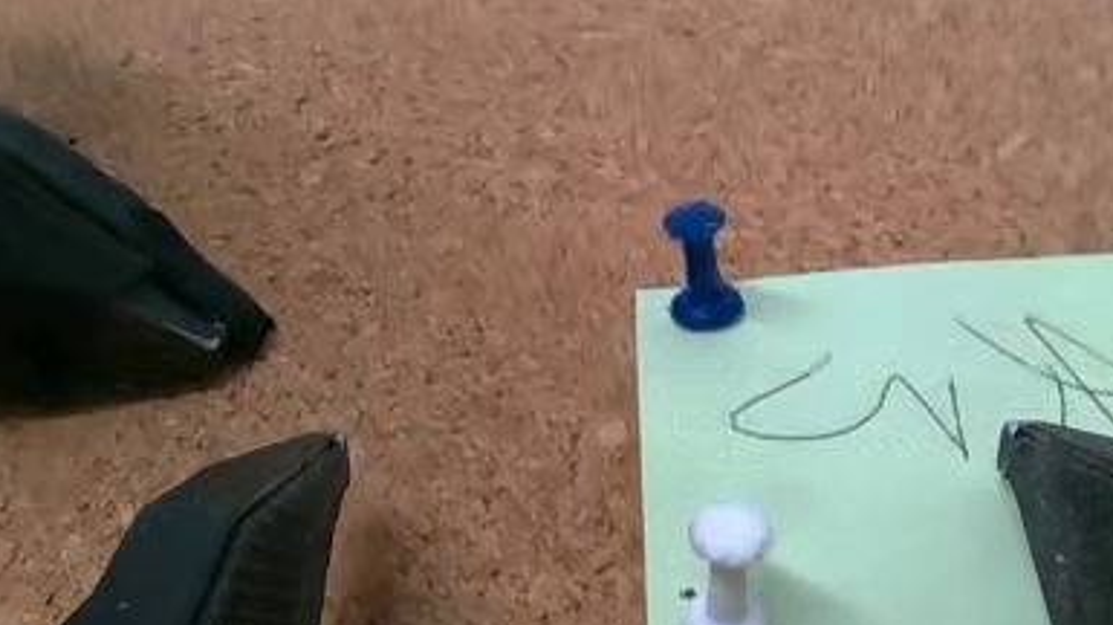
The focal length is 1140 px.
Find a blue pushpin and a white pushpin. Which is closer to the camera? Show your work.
Blue pushpin: at (701, 270), depth ≈ 12.1 cm
White pushpin: at (729, 585), depth ≈ 9.4 cm
Compare the depths: 9.4 < 12.1
Closer to the camera: white pushpin
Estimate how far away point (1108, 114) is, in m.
0.144
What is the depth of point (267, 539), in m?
0.085
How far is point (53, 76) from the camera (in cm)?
17.7
